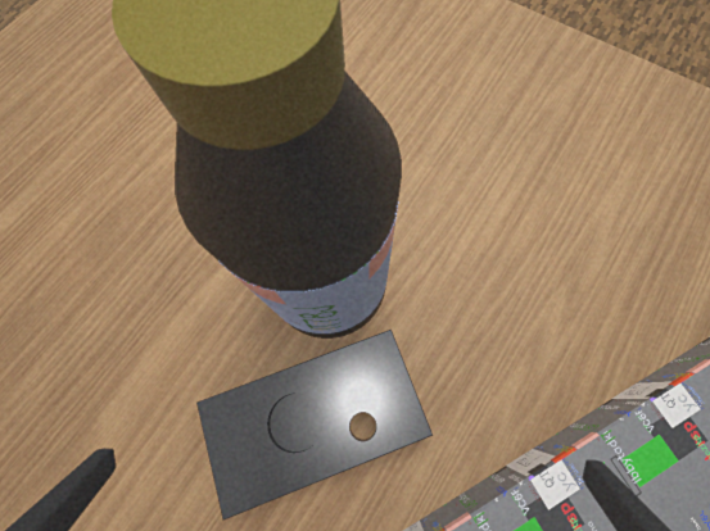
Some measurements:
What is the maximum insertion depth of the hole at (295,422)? ~0.005 metres.
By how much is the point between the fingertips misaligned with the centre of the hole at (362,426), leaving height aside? ~0.004 metres.
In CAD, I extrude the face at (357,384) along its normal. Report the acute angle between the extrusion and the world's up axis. ~0 deg.
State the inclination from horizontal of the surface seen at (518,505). ~0 deg.
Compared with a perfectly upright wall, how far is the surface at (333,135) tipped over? ~26 deg.
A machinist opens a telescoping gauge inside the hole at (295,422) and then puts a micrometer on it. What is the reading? ~0.022 metres.
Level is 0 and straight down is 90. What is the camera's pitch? ~72 deg.
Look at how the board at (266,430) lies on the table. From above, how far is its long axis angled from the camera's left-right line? ~20 deg.
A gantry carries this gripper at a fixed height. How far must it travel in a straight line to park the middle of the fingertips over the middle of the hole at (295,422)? ~0.025 metres.
